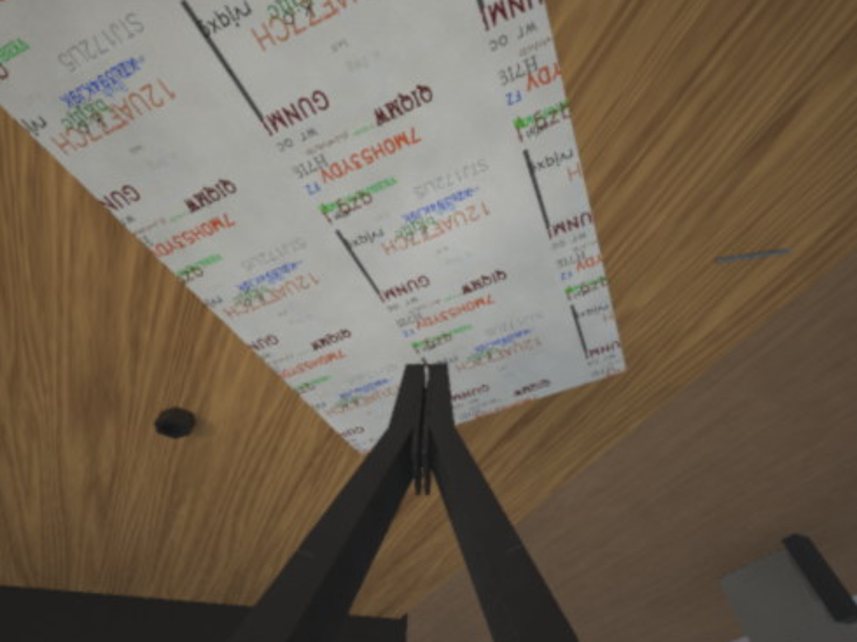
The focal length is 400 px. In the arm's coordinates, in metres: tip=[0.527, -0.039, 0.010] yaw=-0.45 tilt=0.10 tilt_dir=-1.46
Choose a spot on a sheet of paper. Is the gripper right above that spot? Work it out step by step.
Sheet of paper: pixel (324, 128)
Spot straight below the gripper: (426, 226)
Gap right in the picture ≈ -0.042 m
Gap up in the picture ≈ 0.048 m
Picture right, in the arm's axes = (cos(yaw), sin(yaw)) = (cos(-0.45), sin(-0.45)) = (0.900, -0.435)
Picture up, in the arm's axes = (-sin(yaw), cos(yaw)) = (0.435, 0.900)
Move = gap right × picture right + gap up × picture up = -0.042 × (0.900, -0.435) + 0.048 × (0.435, 0.900) = (-0.017, 0.061) m
Target = tip + move = (0.527, -0.039) + (-0.017, 0.061) = (0.510, 0.022) m
Distance to move = √((-0.017)² + 0.061²) = 0.063 m
Lined up (within 0.02 m)? 0.063 ≥ 0.02, so no
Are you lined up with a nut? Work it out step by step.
Nut: pixel (177, 417)
Spot straight below the gripper: (426, 226)
Gap right in the picture ≈ -0.169 m
Gap up in the picture ≈ -0.128 m
Picture right, in the arm's axes = (cos(yaw), sin(yaw)) = (cos(-0.45), sin(-0.45)) = (0.900, -0.435)
Picture up, in the arm's axes = (-sin(yaw), cos(yaw)) = (0.435, 0.900)
Move = gap right × picture right + gap up × picture up = -0.169 × (0.900, -0.435) + (-0.128) × (0.435, 0.900) = (-0.208, -0.042) m
Target = tip + move = (0.527, -0.039) + (-0.208, -0.042) = (0.319, -0.081) m
Distance to move = √((-0.208)² + (-0.042)²) = 0.212 m
Lined up (within 0.02 m)? 0.212 ≥ 0.02, so no
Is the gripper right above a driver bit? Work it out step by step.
Driver bit: pixel (751, 256)
Spot straight below the gripper: (426, 226)
Gap right in the picture ≈ 0.182 m
Gap up in the picture ≈ -0.023 m
Picture right, in the arm's axes = (cos(yaw), sin(yaw)) = (cos(-0.45), sin(-0.45)) = (0.900, -0.435)
Picture up, in the arm's axes = (-sin(yaw), cos(yaw)) = (0.435, 0.900)
Move = gap right × picture right + gap up × picture up = 0.182 × (0.900, -0.435) + (-0.023) × (0.435, 0.900) = (0.154, -0.100) m
Target = tip + move = (0.527, -0.039) + (0.154, -0.100) = (0.681, -0.139) m
Distance to move = √(0.154² + (-0.100)²) = 0.184 m
Lined up (within 0.02 m)? 0.184 ≥ 0.02, so no
